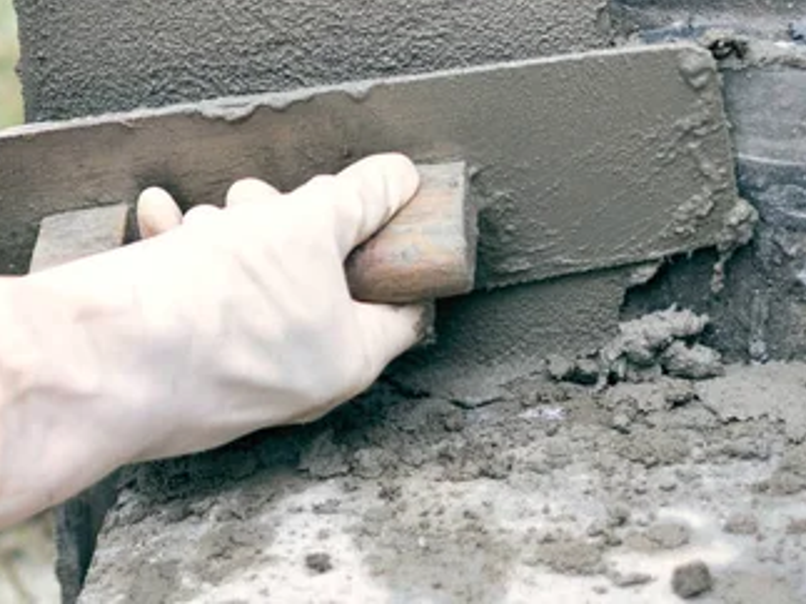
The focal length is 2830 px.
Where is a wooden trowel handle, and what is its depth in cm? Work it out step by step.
Pixel: (375, 268)
Endpoints: (41, 238), (475, 243)
Apparent size = √((475 - 41)² + (243 - 238)²) = 434 px
Actual size ≈ 13.9 cm
Distance = focal length × actual size / apparent size = 2830 × 13.9 / 434 = 90.6 cm
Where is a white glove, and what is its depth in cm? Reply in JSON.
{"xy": [160, 345], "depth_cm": 83.0}
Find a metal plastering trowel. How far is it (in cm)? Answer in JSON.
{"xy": [465, 136], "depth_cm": 93.1}
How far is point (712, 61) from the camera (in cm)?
92.1
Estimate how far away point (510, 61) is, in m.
0.944
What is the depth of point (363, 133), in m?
0.936
